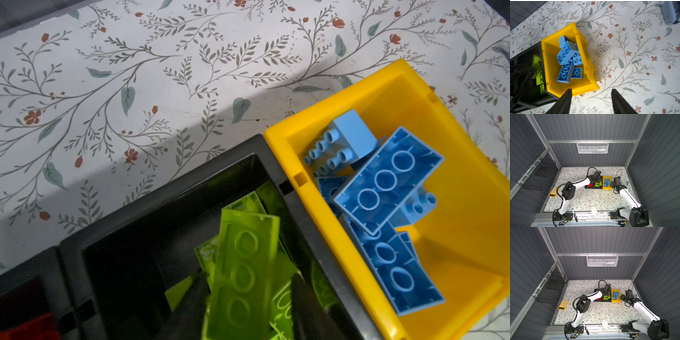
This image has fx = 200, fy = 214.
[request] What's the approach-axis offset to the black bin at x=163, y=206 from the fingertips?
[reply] 0.026 m.
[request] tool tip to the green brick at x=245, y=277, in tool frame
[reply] Left by 0.000 m, up by 0.007 m, back by 0.002 m.
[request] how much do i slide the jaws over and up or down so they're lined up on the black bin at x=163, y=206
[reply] Left by 0.045 m, up by 0.023 m.
